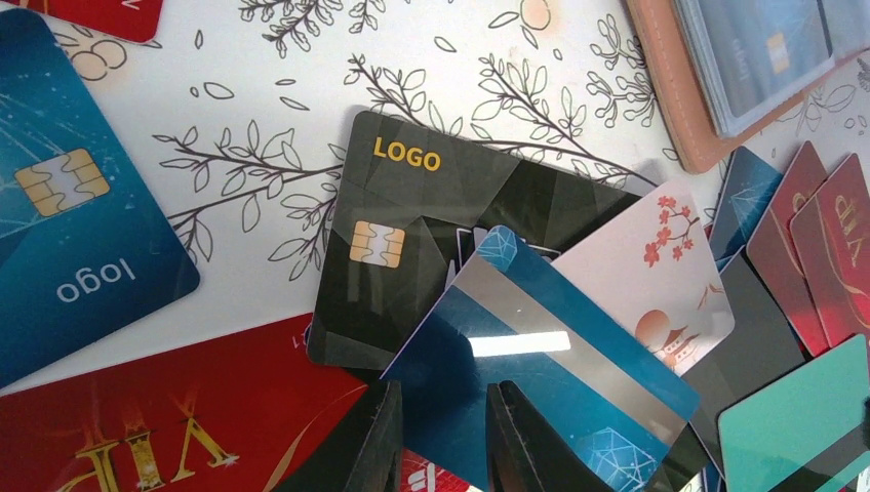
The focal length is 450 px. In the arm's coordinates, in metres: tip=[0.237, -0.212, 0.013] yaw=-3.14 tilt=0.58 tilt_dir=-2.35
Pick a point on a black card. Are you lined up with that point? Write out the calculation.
Black card: at (410, 236)
Going straight down, the gripper lands at: (435, 396)
Offset right in the image ≈ -0.005 m
Offset up in the image ≈ 0.036 m
Image right, in the arm's axes = (cos(yaw), sin(yaw)) = (cos(-3.14), sin(-3.14)) = (-1.000, -0.002)
Image up, in the arm's axes = (-sin(yaw), cos(yaw)) = (0.002, -1.000)
Move = offset right × image right + offset up × image up = -0.005 × (-1.000, -0.002) + 0.036 × (0.002, -1.000) = (0.005, -0.036) m
Target = tip + move = (0.237, -0.212) + (0.005, -0.036) = (0.242, -0.248) m
Length of the move = √(0.005² + (-0.036)²) = 0.036 m
Lined up (within 0.02 m)? 0.036 ≥ 0.02, so no
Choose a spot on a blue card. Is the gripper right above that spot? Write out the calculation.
Blue card: at (534, 359)
Going straight down, the gripper lands at: (435, 396)
Offset right in the image ≈ 0.025 m
Offset up in the image ≈ 0.006 m
Image right, in the arm's axes = (cos(yaw), sin(yaw)) = (cos(-3.14), sin(-3.14)) = (-1.000, -0.002)
Image up, in the arm's axes = (-sin(yaw), cos(yaw)) = (0.002, -1.000)
Move = offset right × image right + offset up × image up = 0.025 × (-1.000, -0.002) + 0.006 × (0.002, -1.000) = (-0.025, -0.006) m
Target = tip + move = (0.237, -0.212) + (-0.025, -0.006) = (0.212, -0.218) m
Length of the move = √((-0.025)² + (-0.006)²) = 0.026 m
Lined up (within 0.02 m)? 0.026 ≥ 0.02, so no
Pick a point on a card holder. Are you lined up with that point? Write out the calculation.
Card holder: at (677, 103)
Going straight down, the gripper lands at: (435, 396)
Offset right in the image ≈ 0.076 m
Offset up in the image ≈ 0.073 m
Image right, in the arm's axes = (cos(yaw), sin(yaw)) = (cos(-3.14), sin(-3.14)) = (-1.000, -0.002)
Image up, in the arm's axes = (-sin(yaw), cos(yaw)) = (0.002, -1.000)
Move = offset right × image right + offset up × image up = 0.076 × (-1.000, -0.002) + 0.073 × (0.002, -1.000) = (-0.076, -0.073) m
Target = tip + move = (0.237, -0.212) + (-0.076, -0.073) = (0.161, -0.285) m
Length of the move = √((-0.076)² + (-0.073)²) = 0.105 m
Lined up (within 0.02 m)? 0.105 ≥ 0.02, so no
